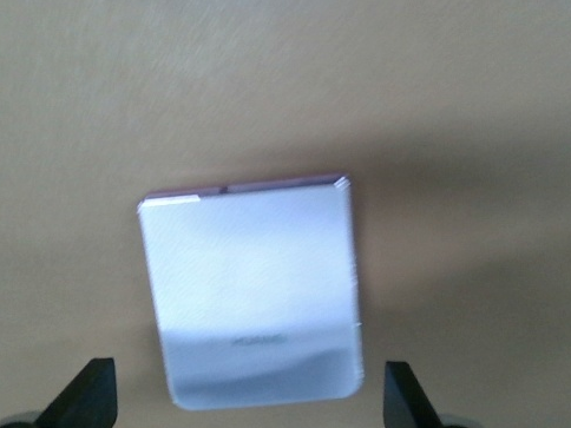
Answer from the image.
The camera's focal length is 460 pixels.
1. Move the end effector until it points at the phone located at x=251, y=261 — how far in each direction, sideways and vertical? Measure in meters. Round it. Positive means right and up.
(+0.00, +0.04)
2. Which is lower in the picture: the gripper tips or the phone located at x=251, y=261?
the gripper tips
